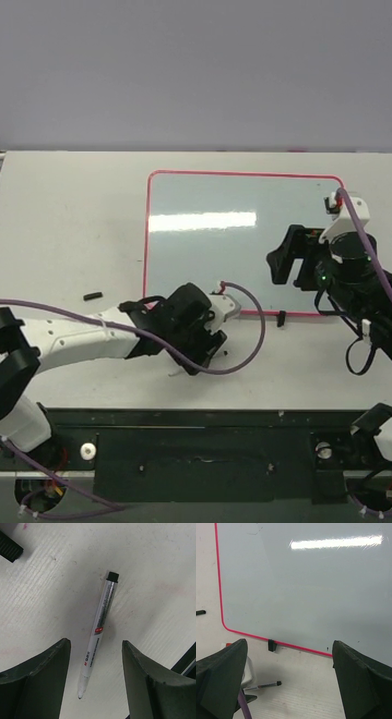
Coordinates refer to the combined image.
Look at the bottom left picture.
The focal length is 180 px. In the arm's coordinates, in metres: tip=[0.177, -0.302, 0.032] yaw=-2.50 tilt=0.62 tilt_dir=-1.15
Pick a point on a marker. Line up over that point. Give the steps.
Marker: at (101, 625)
Where the gripper would land: (92, 636)
Error right in the picture ~ 0.008 m
Error up in the picture ~ 0.010 m
Picture right, in the arm's axes = (cos(yaw), sin(yaw)) = (cos(-2.50), sin(-2.50)) = (-0.801, -0.598)
Picture up, in the arm's axes = (-sin(yaw), cos(yaw)) = (0.598, -0.801)
Move = error right * picture right + error up * picture up = 0.008 * (-0.801, -0.598) + 0.010 * (0.598, -0.801) = (0.000, -0.013) m
Goal = tip + move = (0.177, -0.302) + (0.000, -0.013) = (0.177, -0.315) m
Length of the move = sqrt(0.000**2 + (-0.013)**2) = 0.013 m
Lined up already (within 0.02 m)? 0.013 < 0.02, so yes
